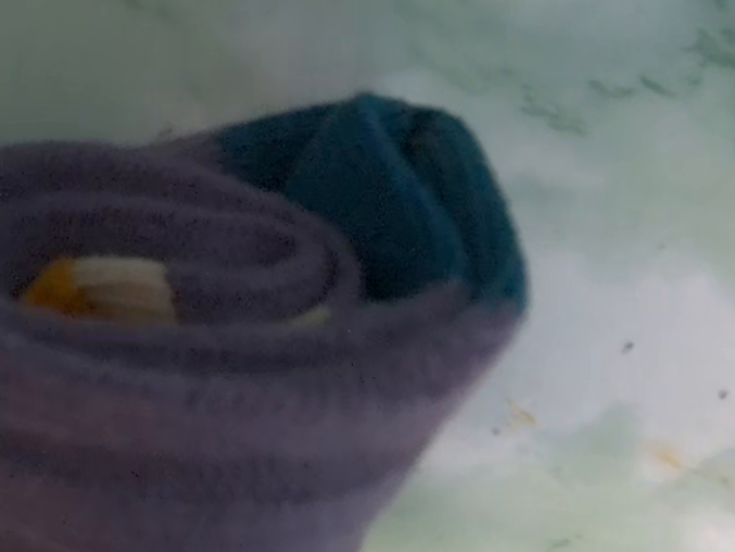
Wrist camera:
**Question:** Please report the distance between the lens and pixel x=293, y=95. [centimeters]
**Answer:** 9.4 cm.

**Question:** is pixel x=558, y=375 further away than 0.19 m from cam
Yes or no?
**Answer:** No.

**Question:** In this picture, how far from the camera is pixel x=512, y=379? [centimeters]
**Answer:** 11.8 cm.

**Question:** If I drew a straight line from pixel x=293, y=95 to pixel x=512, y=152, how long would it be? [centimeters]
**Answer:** 3.1 cm.

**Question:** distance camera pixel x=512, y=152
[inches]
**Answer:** 4.2 in.

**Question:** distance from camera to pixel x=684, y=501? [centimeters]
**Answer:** 13.5 cm.

